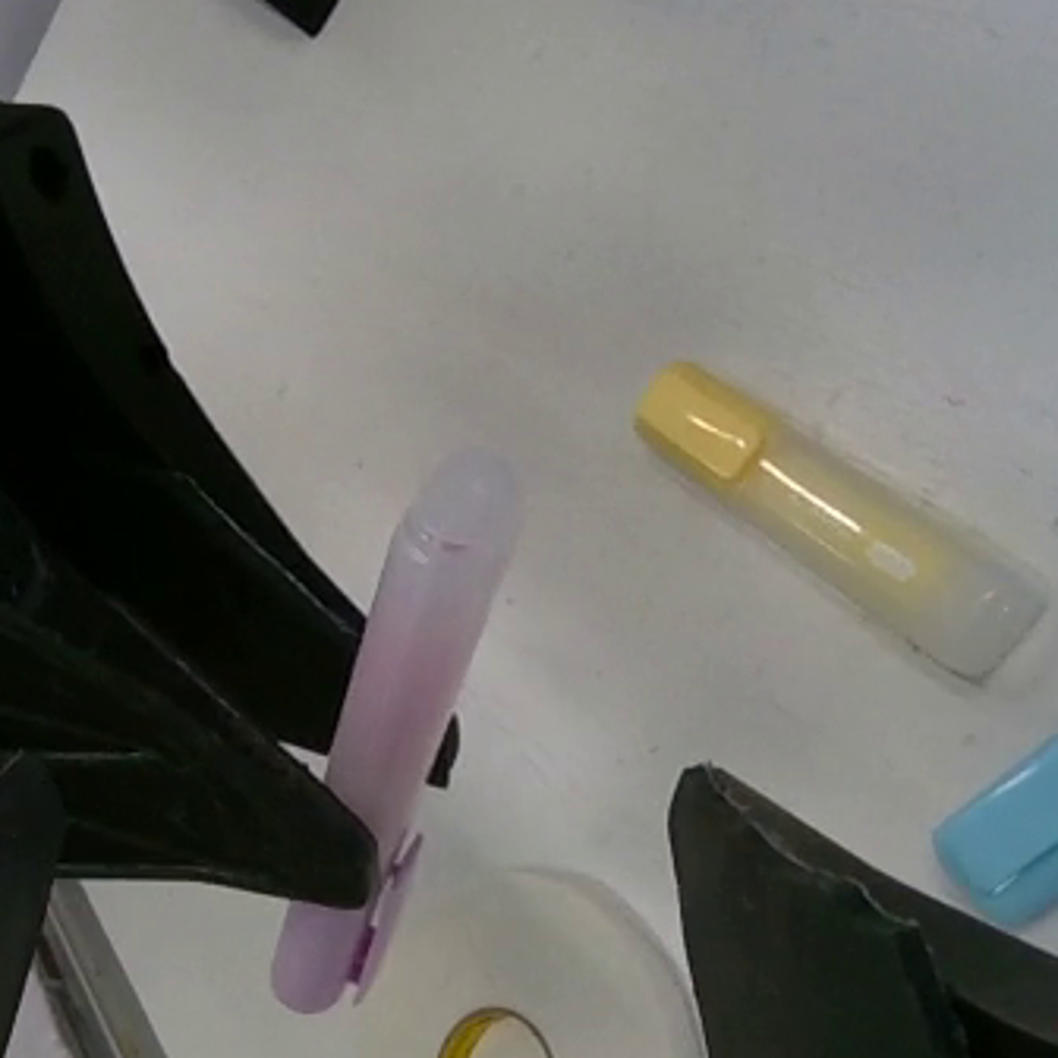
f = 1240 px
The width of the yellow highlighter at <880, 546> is 1.0 inches.
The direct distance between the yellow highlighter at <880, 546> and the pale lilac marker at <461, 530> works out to 5.6 inches.
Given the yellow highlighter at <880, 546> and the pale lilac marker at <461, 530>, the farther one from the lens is the yellow highlighter.
